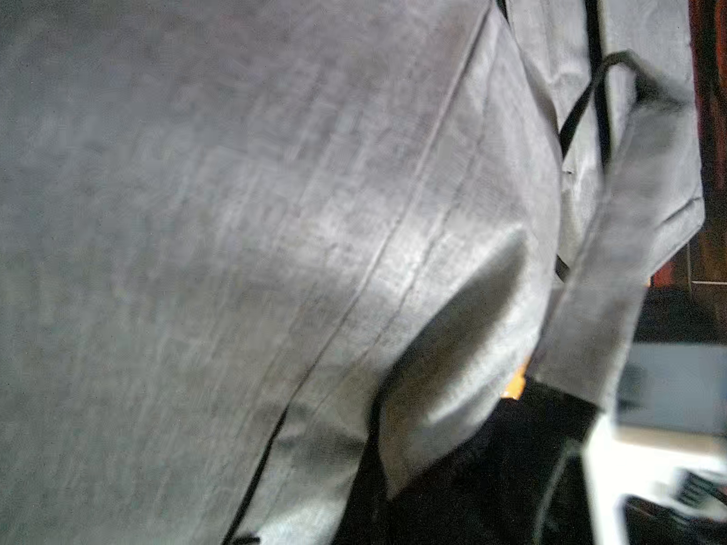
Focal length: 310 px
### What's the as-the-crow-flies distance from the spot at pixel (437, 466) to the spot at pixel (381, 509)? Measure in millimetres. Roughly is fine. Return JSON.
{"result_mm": 20}

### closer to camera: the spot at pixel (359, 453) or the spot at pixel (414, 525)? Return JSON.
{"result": "spot at pixel (414, 525)"}

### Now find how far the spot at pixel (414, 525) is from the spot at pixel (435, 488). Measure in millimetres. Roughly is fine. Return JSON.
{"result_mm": 10}

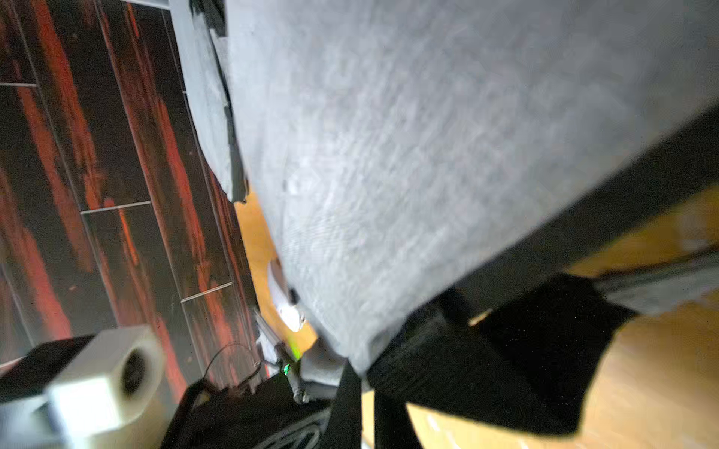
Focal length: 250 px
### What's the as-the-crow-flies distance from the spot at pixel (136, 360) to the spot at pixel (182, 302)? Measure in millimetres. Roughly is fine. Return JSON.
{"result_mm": 608}

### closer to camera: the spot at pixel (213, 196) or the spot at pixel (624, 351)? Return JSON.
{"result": "spot at pixel (624, 351)"}

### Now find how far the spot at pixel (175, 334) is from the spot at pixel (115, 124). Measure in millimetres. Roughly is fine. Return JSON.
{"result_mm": 470}

